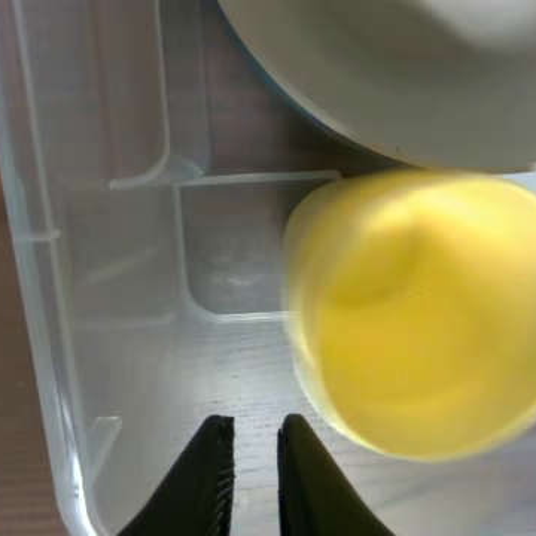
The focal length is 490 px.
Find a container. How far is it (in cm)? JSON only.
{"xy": [163, 163], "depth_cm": 22.1}
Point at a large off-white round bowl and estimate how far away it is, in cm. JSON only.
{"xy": [471, 84], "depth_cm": 17.0}
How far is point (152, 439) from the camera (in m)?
0.26
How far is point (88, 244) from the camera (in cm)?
22.7
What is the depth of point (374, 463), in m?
0.27
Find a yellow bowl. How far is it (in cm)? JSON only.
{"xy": [468, 328], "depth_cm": 16.4}
